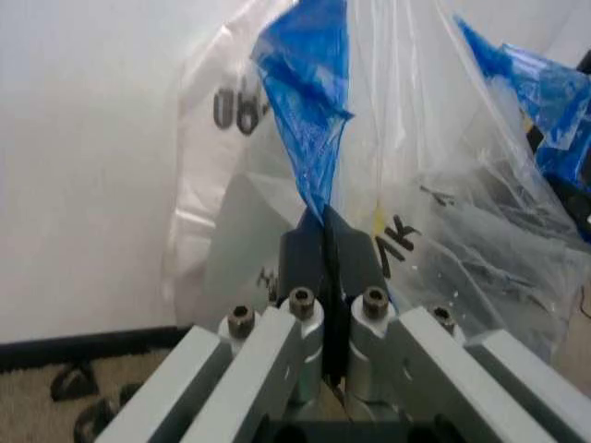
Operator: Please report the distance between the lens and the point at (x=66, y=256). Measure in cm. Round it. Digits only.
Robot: 38
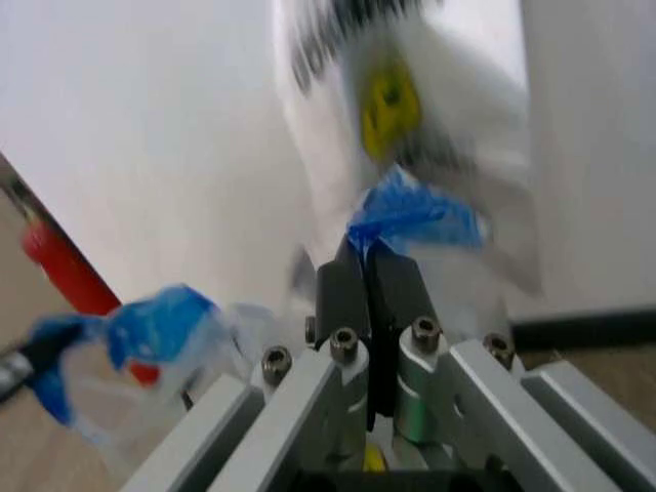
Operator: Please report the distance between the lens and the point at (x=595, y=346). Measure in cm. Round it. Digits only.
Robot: 44
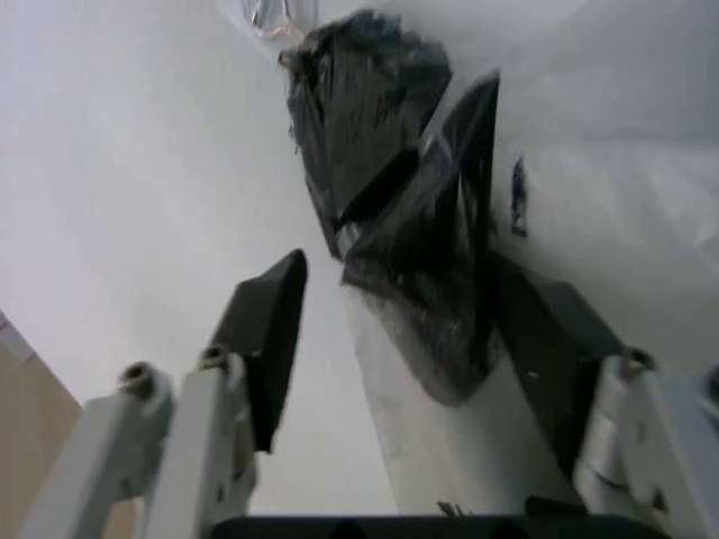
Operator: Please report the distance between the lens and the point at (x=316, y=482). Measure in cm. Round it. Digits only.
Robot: 30
